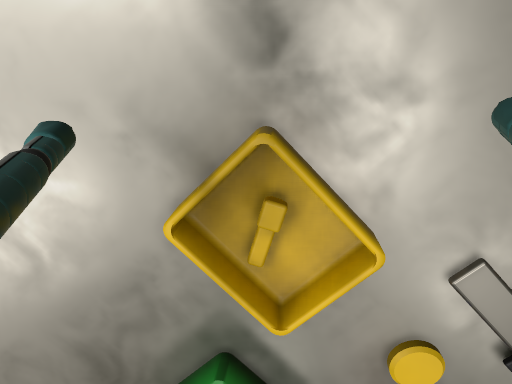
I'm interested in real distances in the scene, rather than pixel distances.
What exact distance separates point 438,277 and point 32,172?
0.270 meters

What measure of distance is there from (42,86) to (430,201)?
283 millimetres

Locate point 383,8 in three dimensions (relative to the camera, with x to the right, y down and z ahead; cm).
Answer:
(7.7, -11.0, 21.1)

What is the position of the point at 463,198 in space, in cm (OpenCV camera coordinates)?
(14.5, 0.5, 24.5)

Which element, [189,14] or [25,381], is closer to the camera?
[189,14]

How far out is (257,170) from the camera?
24.7 cm

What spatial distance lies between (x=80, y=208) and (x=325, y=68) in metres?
0.208

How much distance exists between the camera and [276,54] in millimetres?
224

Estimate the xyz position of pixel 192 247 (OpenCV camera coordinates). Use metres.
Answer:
(-0.044, 0.038, 0.242)

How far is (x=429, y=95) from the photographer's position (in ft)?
0.737

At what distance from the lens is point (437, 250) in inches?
10.22

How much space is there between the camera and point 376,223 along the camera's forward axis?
0.841ft

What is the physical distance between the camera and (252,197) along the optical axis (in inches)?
10.02

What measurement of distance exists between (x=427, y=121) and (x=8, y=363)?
0.418 meters

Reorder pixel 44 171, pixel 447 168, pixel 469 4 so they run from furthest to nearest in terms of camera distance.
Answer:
pixel 447 168
pixel 469 4
pixel 44 171

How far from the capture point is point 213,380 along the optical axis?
27.6 cm

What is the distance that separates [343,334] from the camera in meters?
0.291

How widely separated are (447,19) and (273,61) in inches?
4.18

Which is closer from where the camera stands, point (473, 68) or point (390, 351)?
point (473, 68)

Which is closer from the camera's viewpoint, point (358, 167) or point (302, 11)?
point (302, 11)

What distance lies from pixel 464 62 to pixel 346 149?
87 mm

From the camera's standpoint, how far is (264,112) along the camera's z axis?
237 millimetres

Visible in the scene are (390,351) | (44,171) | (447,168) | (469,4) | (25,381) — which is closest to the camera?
(44,171)
